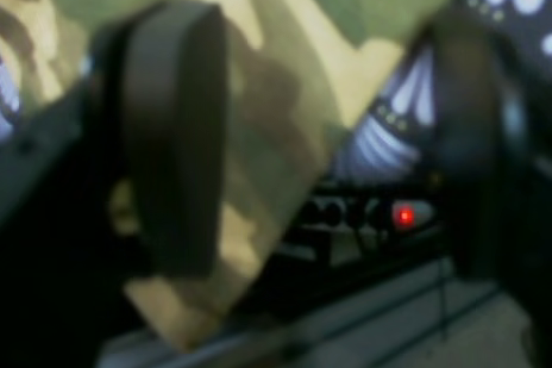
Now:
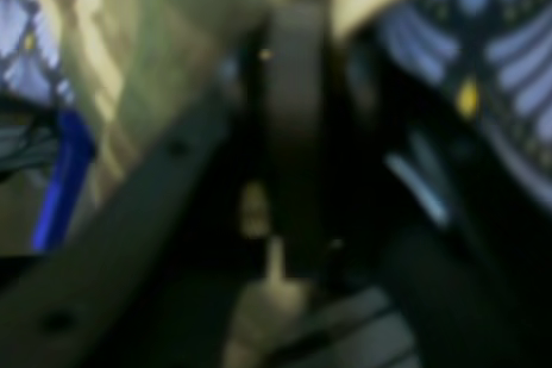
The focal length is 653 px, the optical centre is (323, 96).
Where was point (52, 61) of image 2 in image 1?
[14, 105]
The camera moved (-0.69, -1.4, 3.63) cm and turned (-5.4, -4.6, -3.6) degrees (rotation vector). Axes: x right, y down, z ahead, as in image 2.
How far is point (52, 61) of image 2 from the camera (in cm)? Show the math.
In image 1: (14, 105)
Lens distortion: small
Without the rotation = (14, 105) rotated by (5.4, 4.6, 3.6) degrees = (77, 27)
Shift in y = 27 − 61 = -34 px
Pixels from centre = 27 − 96 = -69 px
Depth = (focal length × move down − pixels from centre × move ahead) ÷ shift = (653 × (-1.4) − (-69) × 3.63) ÷ (-34) = (-914.2 − (-250.47)) ÷ (-34) = -663.73 ÷ (-34) = 19.5 cm
